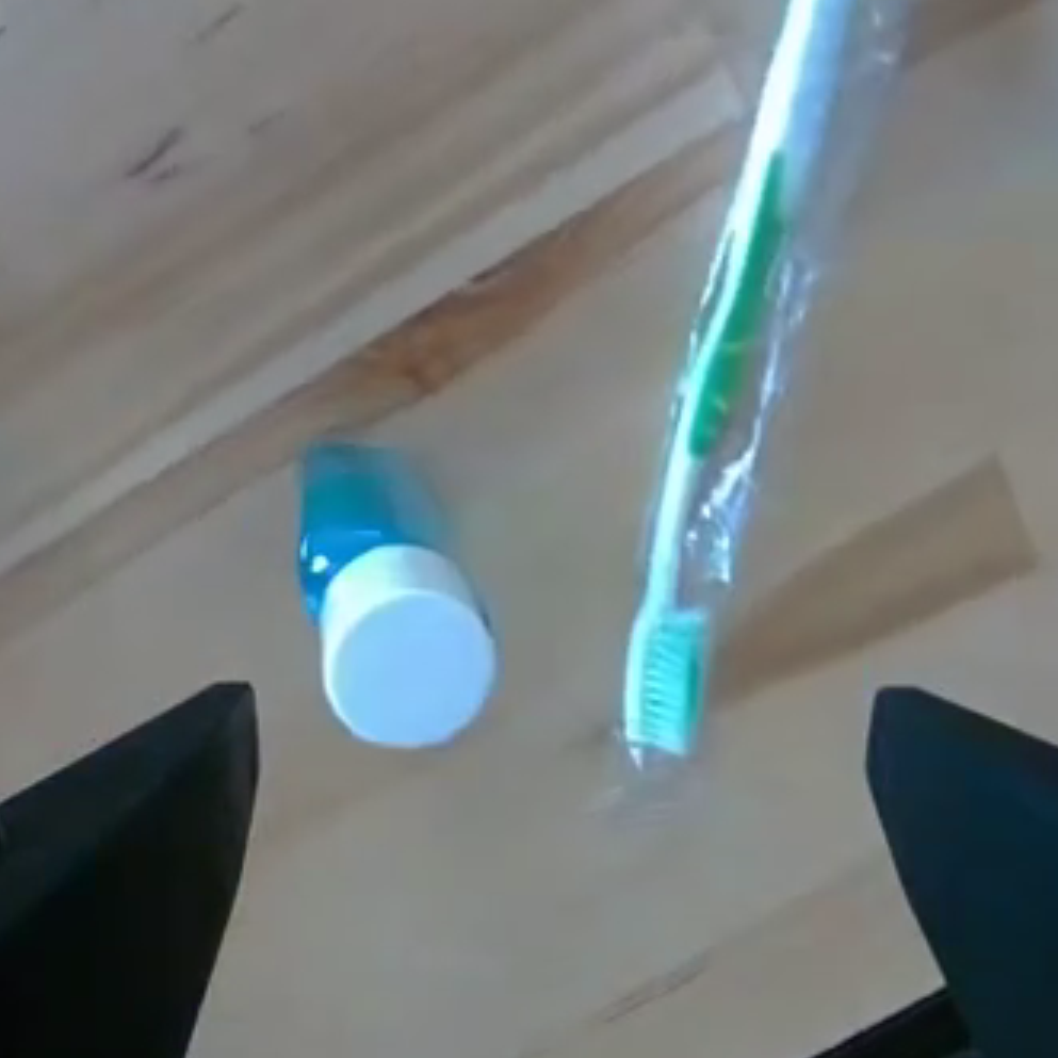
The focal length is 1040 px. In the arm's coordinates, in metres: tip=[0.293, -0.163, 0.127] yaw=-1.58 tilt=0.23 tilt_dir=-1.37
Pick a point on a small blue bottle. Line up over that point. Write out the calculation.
Small blue bottle: at (388, 624)
Going straight down, the gripper lands at: (494, 646)
Gap right in the picture ≈ -0.013 m
Gap up in the picture ≈ 0.004 m
Picture right, in the arm's axes = (cos(yaw), sin(yaw)) = (cos(-1.58), sin(-1.58)) = (-0.009, -1.000)
Picture up, in the arm's axes = (-sin(yaw), cos(yaw)) = (1.000, -0.009)
Move = gap right × picture right + gap up × picture up = -0.013 × (-0.009, -1.000) + 0.004 × (1.000, -0.009) = (0.004, 0.013) m
Goal = tip + move = (0.293, -0.163) + (0.004, 0.013) = (0.297, -0.150) m
Length of the move = √(0.004² + 0.013²) = 0.014 m
Lined up before moving (within 0.02 m)? 0.014 < 0.02, so yes
